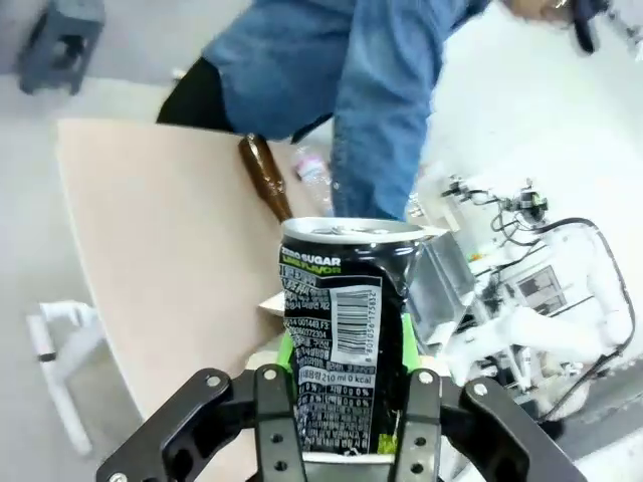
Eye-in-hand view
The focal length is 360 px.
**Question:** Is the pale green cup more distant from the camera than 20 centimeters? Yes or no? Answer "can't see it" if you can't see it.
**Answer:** can't see it

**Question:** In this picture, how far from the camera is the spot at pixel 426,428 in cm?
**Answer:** 8.4 centimeters

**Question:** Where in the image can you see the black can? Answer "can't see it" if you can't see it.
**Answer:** 342,331

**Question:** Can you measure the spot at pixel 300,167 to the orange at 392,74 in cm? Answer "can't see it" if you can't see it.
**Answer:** can't see it

